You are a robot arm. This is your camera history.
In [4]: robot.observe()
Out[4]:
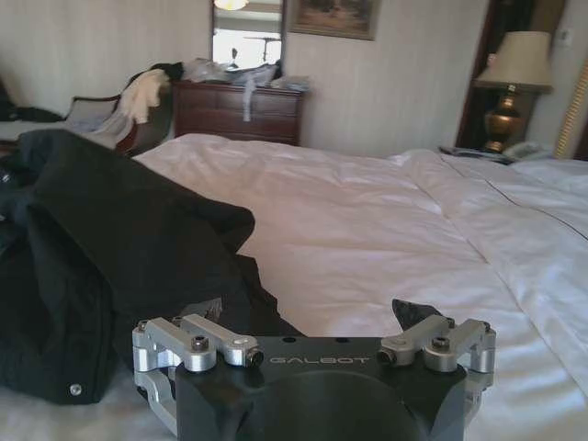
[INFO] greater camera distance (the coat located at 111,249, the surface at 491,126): the surface at 491,126
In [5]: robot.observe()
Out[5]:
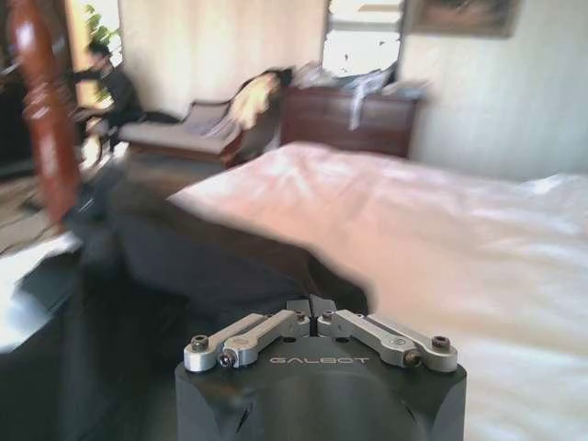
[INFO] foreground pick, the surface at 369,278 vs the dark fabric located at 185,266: the dark fabric located at 185,266
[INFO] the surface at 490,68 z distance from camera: 9.9 ft
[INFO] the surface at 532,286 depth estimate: 2.0 ft
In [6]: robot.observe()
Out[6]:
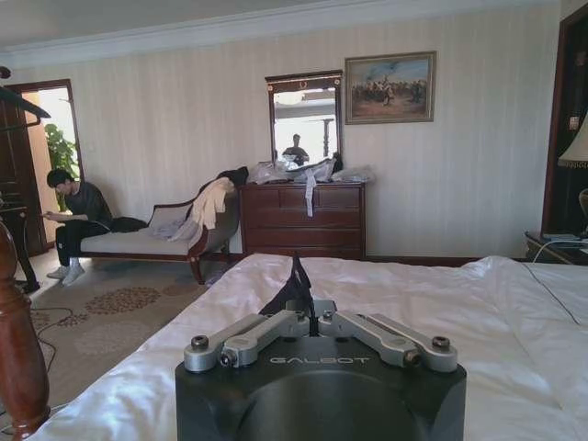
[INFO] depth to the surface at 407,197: 11.6 ft
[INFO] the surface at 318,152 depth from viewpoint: 11.8 ft
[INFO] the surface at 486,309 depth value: 3.9 ft
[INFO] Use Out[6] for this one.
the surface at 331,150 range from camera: 11.7 ft
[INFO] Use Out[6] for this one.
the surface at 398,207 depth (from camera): 11.7 ft
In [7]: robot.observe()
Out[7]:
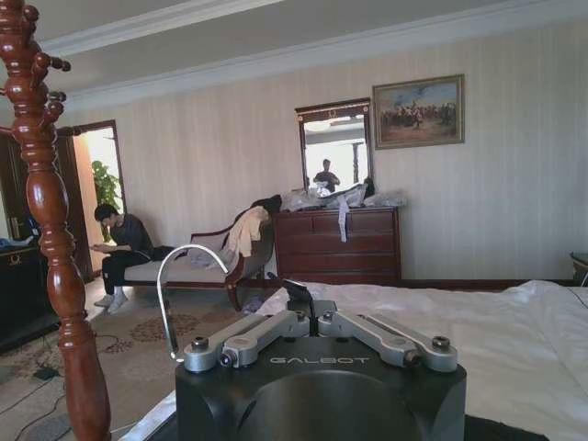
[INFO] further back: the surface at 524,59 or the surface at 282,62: the surface at 282,62
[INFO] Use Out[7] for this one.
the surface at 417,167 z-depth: 11.4 ft
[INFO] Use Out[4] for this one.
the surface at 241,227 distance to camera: 1.8 ft
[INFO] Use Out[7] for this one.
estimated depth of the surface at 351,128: 11.7 ft
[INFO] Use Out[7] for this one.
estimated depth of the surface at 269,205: 11.3 ft
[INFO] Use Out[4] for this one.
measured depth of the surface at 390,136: 12.2 ft
